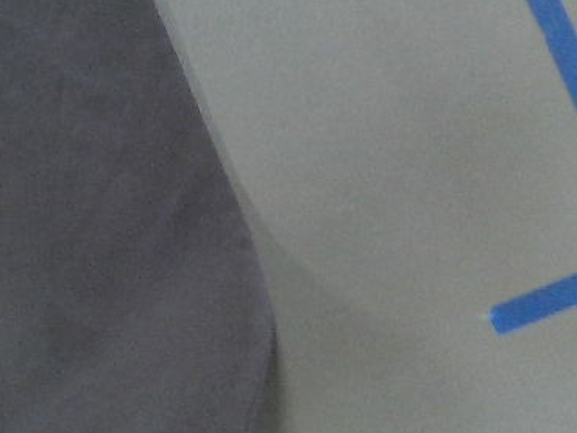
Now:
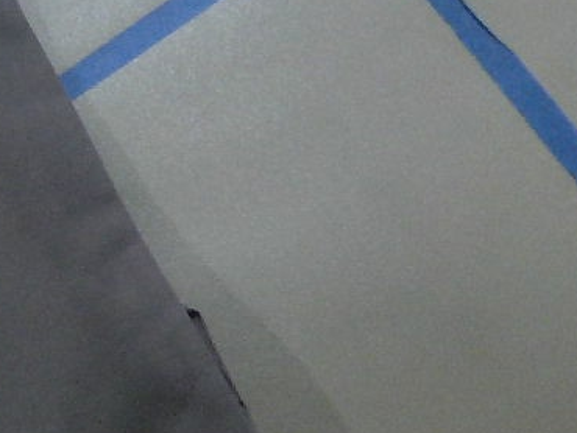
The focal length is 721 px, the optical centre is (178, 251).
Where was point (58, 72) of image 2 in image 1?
out of view
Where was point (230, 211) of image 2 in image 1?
out of view
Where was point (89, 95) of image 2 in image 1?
out of view
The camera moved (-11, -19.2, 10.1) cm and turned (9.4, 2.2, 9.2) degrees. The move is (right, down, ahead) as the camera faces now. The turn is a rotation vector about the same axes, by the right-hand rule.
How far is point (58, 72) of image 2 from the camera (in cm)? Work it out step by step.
Match in image 1: out of view, so can't triangulate
Depth by eye ≈ 23.7 cm
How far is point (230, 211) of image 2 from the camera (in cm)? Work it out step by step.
Match in image 1: out of view, so can't triangulate
Depth by eye ≈ 22.1 cm
